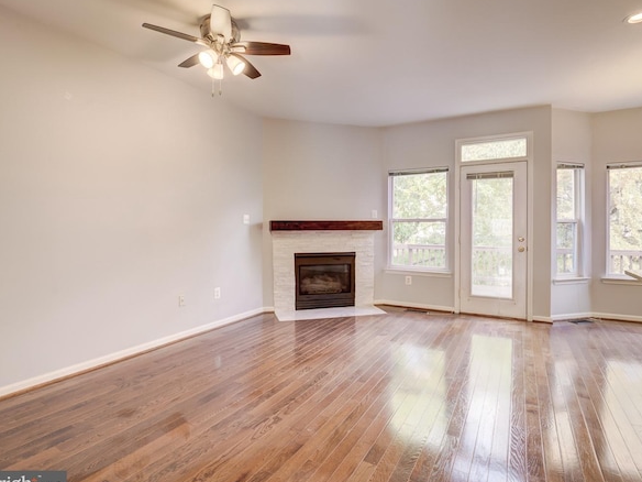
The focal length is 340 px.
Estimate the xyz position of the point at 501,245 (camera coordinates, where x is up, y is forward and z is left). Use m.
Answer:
(-0.06, 4.39, -2.38)

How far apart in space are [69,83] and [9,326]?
188 centimetres

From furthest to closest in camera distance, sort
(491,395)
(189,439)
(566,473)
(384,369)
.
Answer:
1. (384,369)
2. (491,395)
3. (189,439)
4. (566,473)

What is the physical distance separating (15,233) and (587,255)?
6.01 meters

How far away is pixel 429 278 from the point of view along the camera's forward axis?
486 cm

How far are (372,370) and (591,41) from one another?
3.21 metres

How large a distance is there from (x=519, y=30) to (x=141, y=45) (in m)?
3.03

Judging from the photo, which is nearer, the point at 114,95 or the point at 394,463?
the point at 394,463

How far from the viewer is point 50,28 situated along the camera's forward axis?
103 inches

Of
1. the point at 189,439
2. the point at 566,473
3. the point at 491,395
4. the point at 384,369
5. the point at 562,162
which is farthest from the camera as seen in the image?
the point at 562,162

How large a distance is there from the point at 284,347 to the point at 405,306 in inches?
89.0

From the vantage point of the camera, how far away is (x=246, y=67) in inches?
102

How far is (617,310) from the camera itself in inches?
170

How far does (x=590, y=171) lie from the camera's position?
4.36 m

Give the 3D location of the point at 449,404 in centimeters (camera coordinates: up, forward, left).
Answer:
(-110, 230, -87)

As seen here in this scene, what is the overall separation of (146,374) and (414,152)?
4.20 metres

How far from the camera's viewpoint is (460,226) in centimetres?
461

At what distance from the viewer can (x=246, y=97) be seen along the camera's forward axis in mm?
3974

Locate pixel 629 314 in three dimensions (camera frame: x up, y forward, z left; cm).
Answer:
(-94, 424, -395)

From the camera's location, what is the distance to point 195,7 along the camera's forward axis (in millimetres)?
2330

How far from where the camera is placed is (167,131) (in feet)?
11.5

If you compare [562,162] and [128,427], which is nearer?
[128,427]
